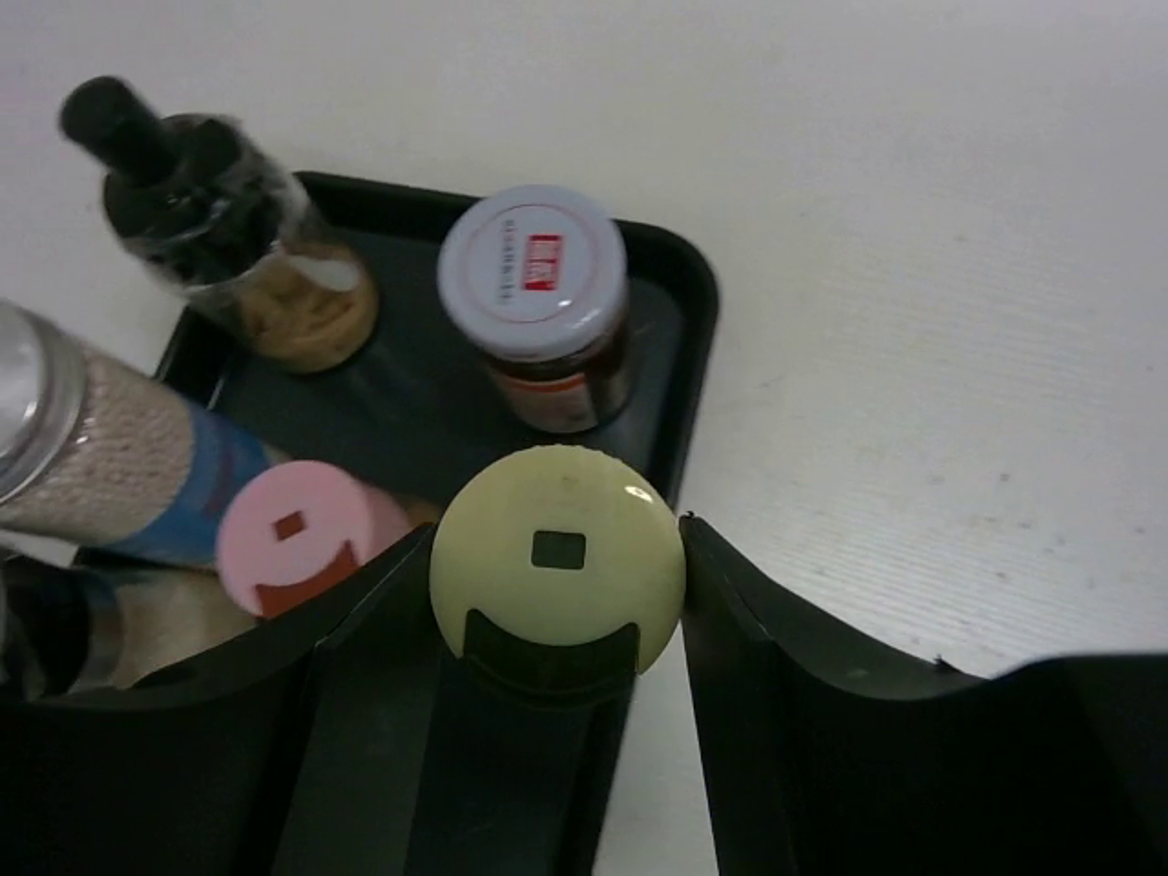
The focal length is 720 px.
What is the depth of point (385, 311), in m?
0.346
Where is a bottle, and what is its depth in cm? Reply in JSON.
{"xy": [201, 205], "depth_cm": 23.7}
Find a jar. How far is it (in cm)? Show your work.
Location: (533, 283)
Edge pixels: (448, 313), (627, 307)
Size in the image = sqrt((627 - 448)^2 + (313 - 307)^2) = 179 px
Actual size ≈ 5.9 cm
Depth = focal length * actual size / size in the image = 720 * 5.9 / 179 = 23.7 cm
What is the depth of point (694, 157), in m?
0.353
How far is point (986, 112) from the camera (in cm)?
34.5
